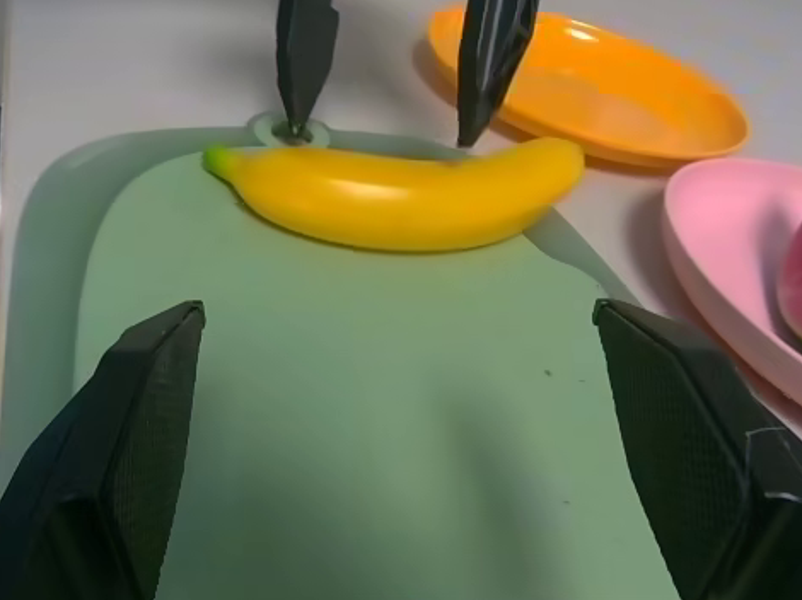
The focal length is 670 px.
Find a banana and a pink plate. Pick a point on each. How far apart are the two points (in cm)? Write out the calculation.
Banana: pixel (347, 198), depth ≈ 24.0 cm
Pink plate: pixel (734, 212), depth ≈ 31.9 cm
Difference across the image ≈ 18.6 cm
Depth difference = 31.9 - 24.0 = 7.9 cm
Total distance = sqrt(difference across the image^2 + depth difference^2) = sqrt(18.6^2 + 7.9^2) = 20.2 cm
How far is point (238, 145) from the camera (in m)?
0.29
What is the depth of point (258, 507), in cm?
16.9
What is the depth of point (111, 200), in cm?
25.0
